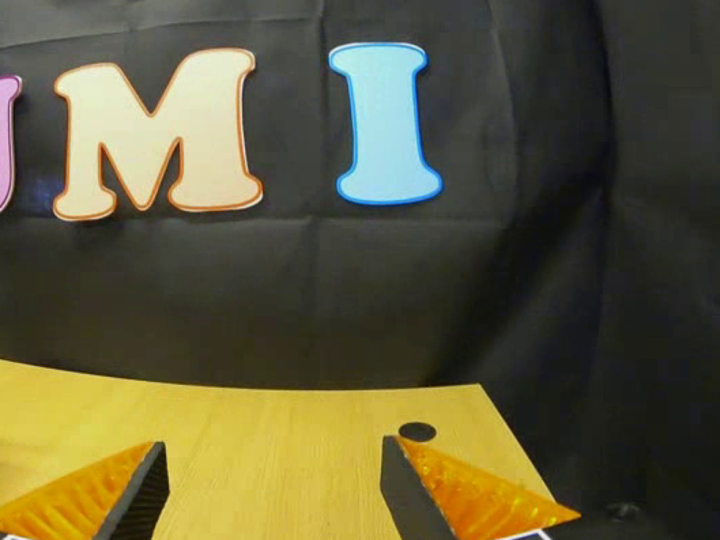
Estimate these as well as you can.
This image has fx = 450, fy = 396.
Input: Tell me if pixel (358, 177) is beyond 30cm from the camera.
(a) Yes
(b) No
Output: a
Input: Compared with pixel (256, 70), is pixel (215, 532) closer to the camera?
(a) No
(b) Yes
Output: b
Input: How far are pixel (215, 532) and pixel (358, 177) from each other?
(a) 12cm
(b) 36cm
(c) 21cm
(d) 63cm
Output: d
Input: How far from the camera would you say pixel (281, 76) is?
(a) 66cm
(b) 105cm
Output: a
Input: How far is pixel (40, 389) from me, looking through this camera?
(a) 17cm
(b) 32cm
(c) 61cm
Output: c
